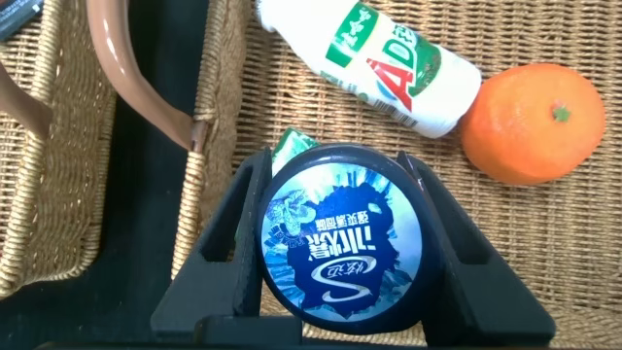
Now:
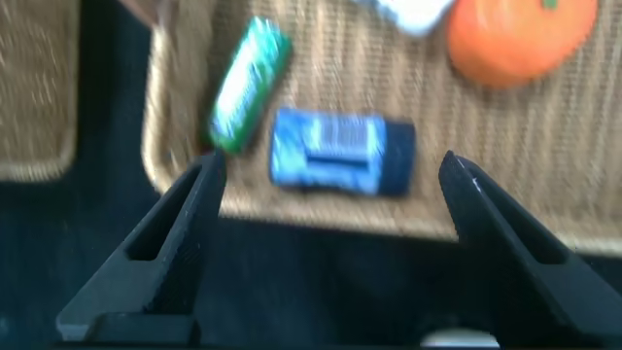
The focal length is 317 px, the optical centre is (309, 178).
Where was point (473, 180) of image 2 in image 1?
on the gripper
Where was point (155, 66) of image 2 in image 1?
[188, 182]
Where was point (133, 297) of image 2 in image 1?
on the gripper
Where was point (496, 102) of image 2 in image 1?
[515, 197]
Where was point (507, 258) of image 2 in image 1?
on the gripper
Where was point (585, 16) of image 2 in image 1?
[595, 125]
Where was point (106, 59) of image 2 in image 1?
[135, 161]
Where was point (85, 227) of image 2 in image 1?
[99, 330]
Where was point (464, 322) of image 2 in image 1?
out of view
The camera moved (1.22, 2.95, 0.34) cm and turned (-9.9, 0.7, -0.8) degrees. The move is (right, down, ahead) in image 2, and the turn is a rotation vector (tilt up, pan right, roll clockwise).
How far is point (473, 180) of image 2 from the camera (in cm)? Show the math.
Match in image 1: it moves with the camera, so can't triangulate
Depth by eye ≈ 10.7 cm
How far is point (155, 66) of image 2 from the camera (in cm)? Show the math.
Match in image 1: (188, 182)
Lens distortion: small
With the camera's turn undone = (188, 182) rotated by (9.9, -0.7, 0.8) degrees = (182, 125)
Parallax in y = 125 − 66 = 59 px
Pixels from centre = 125 − 178 = -53 px
Depth = (focal length × move down − pixels from centre × move ahead) ÷ parallax = (317 × 2.95 − (-53) × 0.34) ÷ 59 = (935.15 − (-18.02)) ÷ 59 = 953.17 ÷ 59 = 16.2 cm
